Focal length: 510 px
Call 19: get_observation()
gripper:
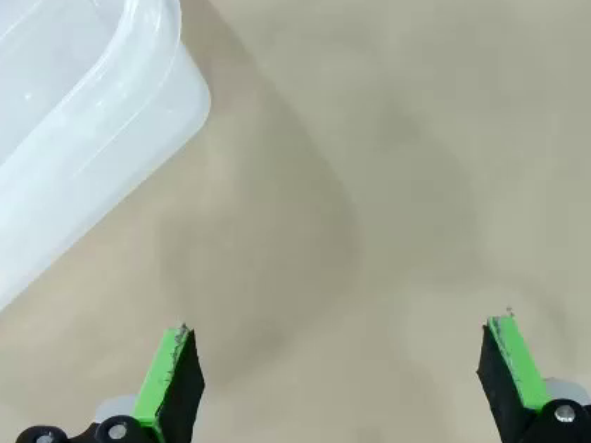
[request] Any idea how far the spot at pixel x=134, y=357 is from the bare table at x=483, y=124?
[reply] About 21.9 centimeters
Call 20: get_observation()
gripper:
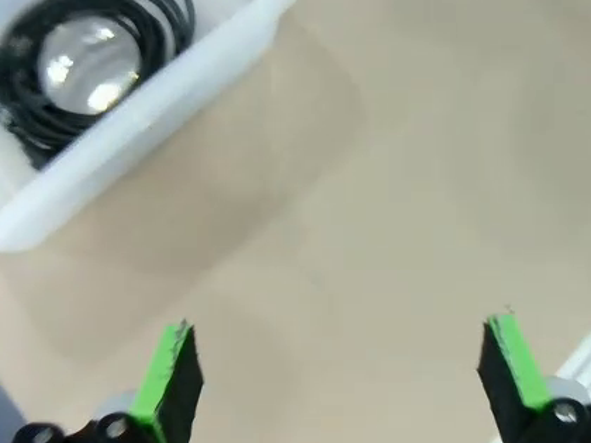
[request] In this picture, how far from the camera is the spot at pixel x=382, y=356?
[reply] About 39.2 centimeters
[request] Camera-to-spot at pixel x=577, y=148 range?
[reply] About 41.9 centimeters
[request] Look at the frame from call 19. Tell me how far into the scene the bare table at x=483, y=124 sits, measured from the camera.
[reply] About 23.3 centimeters
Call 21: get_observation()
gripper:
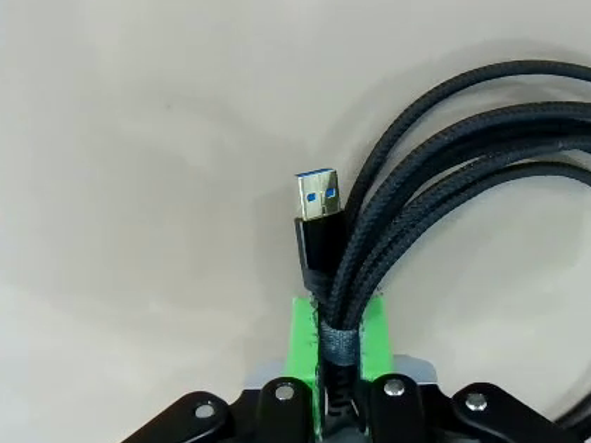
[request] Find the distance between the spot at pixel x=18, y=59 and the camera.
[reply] About 14.2 centimeters
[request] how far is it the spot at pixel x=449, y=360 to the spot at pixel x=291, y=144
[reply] About 9.1 centimeters
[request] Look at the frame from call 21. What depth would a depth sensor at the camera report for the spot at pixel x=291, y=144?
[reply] About 14.7 centimeters
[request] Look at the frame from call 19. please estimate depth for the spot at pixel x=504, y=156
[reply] About 23.0 centimeters
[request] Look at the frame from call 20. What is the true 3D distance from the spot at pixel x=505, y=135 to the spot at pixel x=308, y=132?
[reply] About 17.5 centimeters
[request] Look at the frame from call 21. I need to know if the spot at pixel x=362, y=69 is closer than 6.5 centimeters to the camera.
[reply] No
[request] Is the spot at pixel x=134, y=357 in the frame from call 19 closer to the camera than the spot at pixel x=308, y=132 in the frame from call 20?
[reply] Yes
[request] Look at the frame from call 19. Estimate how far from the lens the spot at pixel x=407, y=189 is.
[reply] About 23.9 centimeters
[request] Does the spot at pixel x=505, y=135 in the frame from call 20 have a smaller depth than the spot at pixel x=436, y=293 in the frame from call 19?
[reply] No
